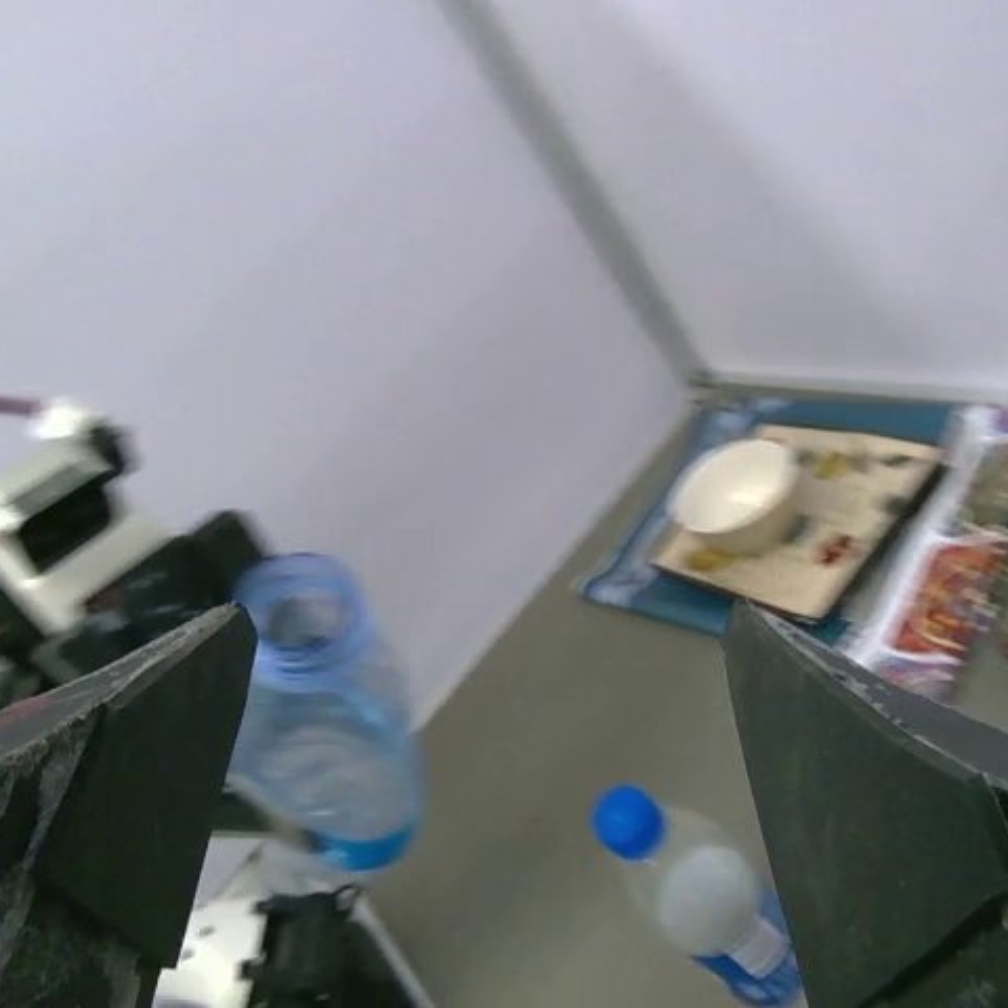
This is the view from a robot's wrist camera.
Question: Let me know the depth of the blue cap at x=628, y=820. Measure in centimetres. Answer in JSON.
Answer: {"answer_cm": 37.8}

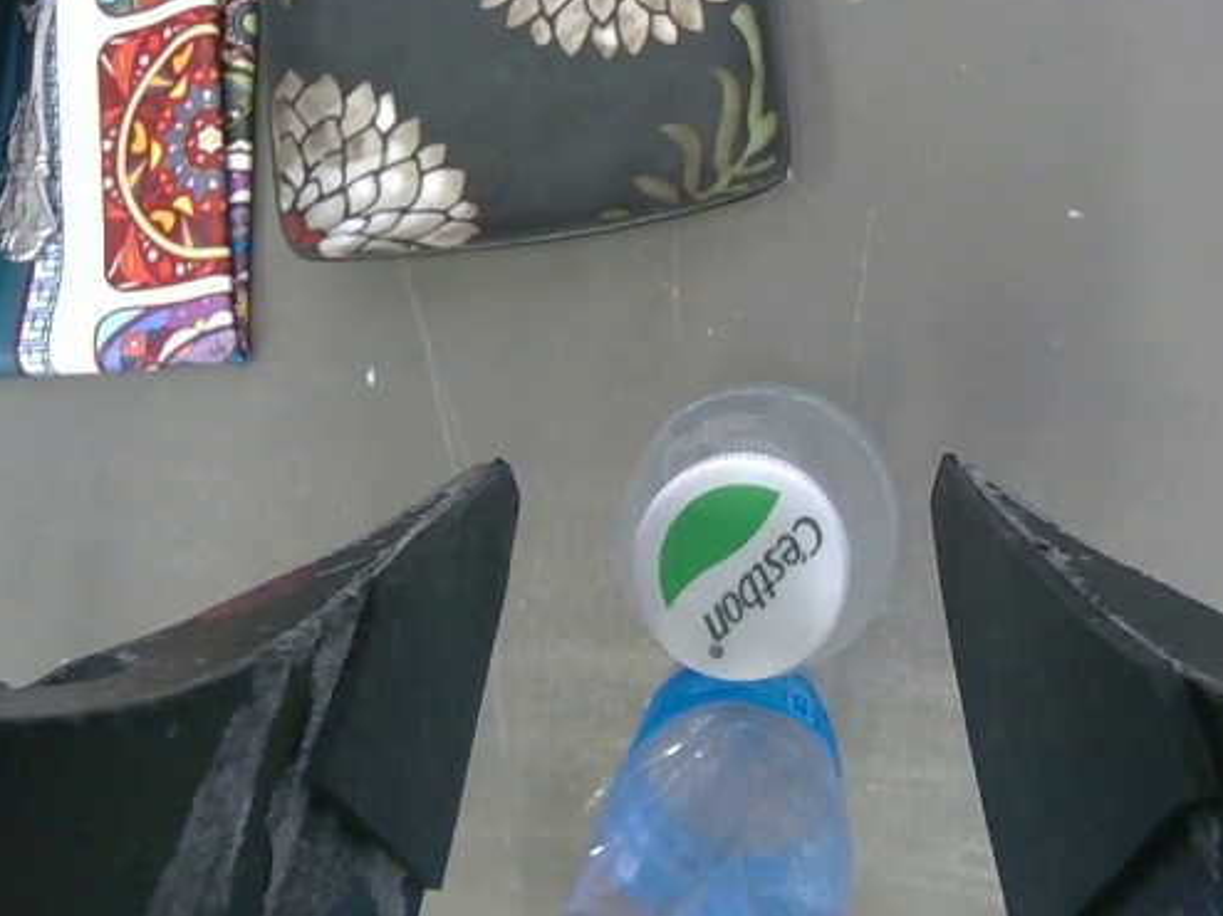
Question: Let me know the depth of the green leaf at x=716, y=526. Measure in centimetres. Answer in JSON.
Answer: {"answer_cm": 13.6}

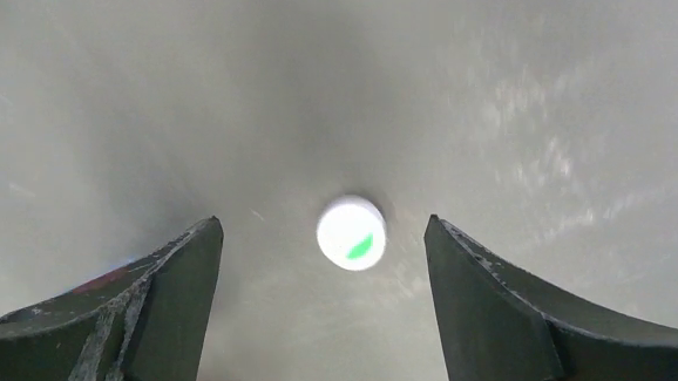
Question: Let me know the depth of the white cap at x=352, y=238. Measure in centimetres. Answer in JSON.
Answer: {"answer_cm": 22.3}

